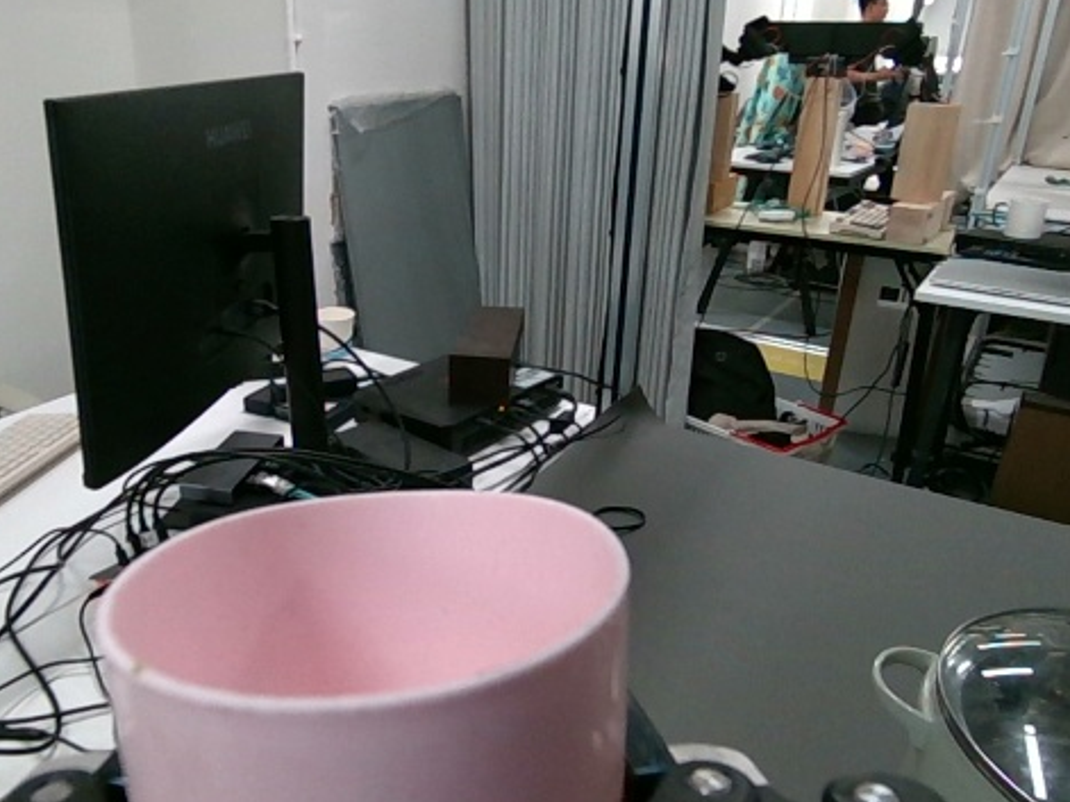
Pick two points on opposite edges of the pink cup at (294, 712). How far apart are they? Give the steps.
Actual size ≈ 6.1 cm
Edge pixels: (114, 712), (623, 712)
Apparent size = 623 − 114 = 509 px
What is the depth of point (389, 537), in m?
0.155
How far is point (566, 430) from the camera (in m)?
1.185
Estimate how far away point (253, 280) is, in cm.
98.9
